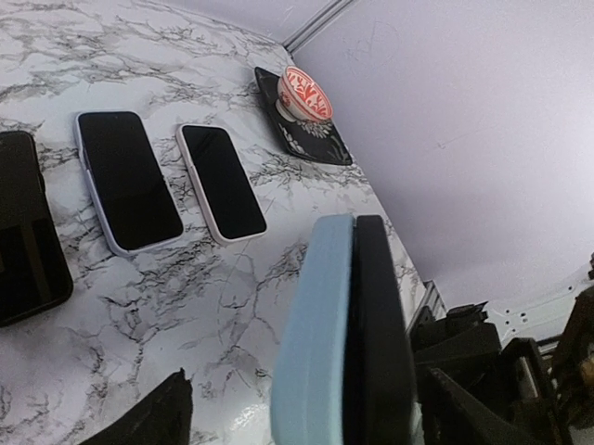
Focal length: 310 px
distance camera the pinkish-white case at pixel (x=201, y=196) 30.9 cm
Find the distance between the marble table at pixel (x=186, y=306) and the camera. 25.5 cm
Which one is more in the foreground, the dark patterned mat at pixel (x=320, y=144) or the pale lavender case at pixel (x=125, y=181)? the pale lavender case
